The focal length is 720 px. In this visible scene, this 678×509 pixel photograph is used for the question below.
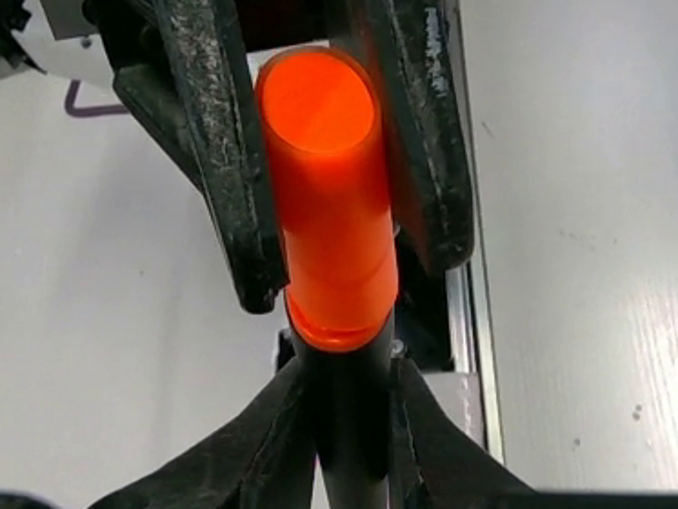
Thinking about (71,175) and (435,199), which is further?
(71,175)

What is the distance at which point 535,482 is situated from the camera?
42.6cm

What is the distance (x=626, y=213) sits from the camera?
0.478m

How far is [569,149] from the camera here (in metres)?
0.517

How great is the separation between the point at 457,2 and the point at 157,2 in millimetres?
585

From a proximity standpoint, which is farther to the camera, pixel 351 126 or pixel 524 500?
pixel 351 126

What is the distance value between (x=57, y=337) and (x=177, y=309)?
0.389 ft

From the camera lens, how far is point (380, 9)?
0.268 ft

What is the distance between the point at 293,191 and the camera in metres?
0.087

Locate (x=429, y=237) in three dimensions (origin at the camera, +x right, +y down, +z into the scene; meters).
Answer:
(0.011, -0.002, 0.082)

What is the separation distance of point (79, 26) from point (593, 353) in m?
0.382

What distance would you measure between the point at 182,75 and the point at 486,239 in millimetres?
446

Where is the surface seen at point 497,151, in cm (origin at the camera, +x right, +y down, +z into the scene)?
(12.1, -7.8, 54.0)

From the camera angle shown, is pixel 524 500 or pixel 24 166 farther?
pixel 24 166

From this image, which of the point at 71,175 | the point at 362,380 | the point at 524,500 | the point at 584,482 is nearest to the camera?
the point at 524,500

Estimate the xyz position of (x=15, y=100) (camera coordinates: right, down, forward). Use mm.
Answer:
(-345, -164, 786)

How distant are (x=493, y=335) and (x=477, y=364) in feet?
0.075

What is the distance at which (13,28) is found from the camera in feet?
1.423

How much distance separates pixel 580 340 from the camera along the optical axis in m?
0.452

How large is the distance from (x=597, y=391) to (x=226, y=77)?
408 mm

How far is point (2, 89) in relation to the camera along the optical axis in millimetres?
806

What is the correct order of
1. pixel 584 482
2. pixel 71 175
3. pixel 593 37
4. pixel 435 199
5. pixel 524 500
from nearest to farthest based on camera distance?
pixel 524 500 < pixel 435 199 < pixel 584 482 < pixel 593 37 < pixel 71 175

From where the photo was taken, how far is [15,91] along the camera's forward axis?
797 millimetres
